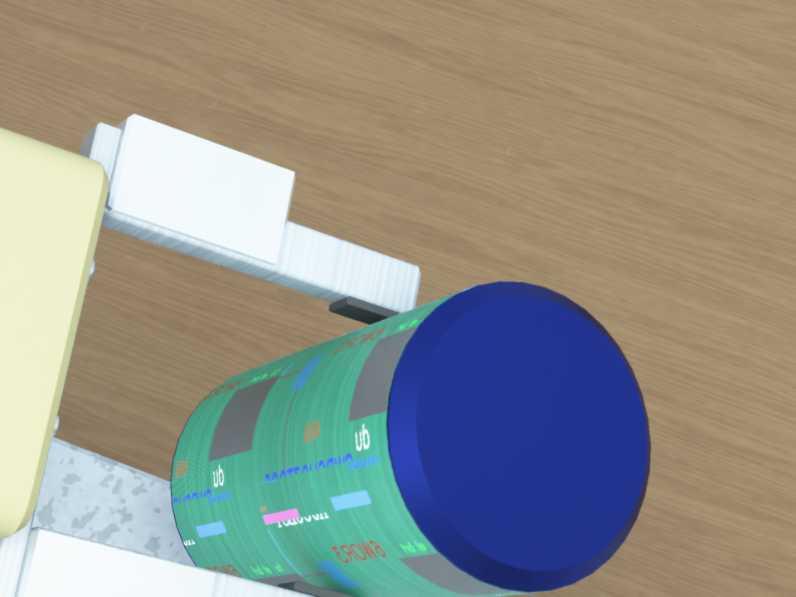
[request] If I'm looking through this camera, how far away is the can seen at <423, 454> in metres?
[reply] 0.372m
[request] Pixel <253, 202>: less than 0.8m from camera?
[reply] yes
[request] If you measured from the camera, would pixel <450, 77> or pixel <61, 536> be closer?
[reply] pixel <61, 536>
